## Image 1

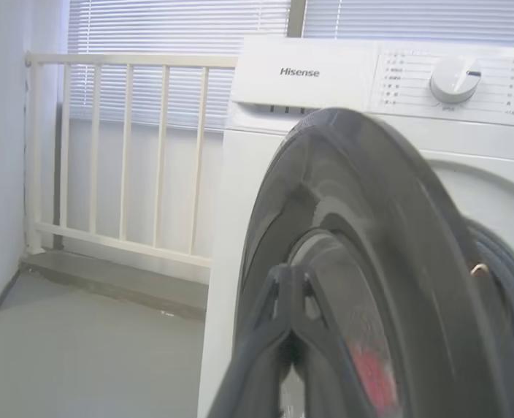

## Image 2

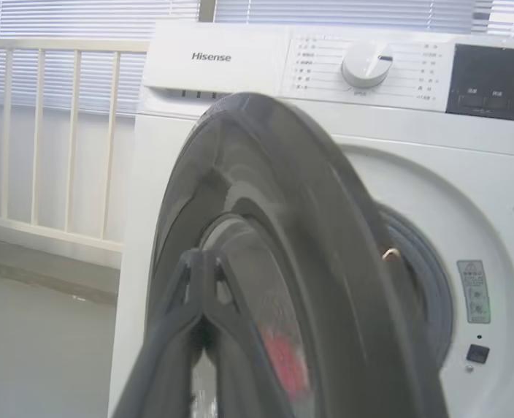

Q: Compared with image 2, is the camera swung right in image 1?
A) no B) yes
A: A
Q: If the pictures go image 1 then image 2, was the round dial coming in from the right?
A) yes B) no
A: A
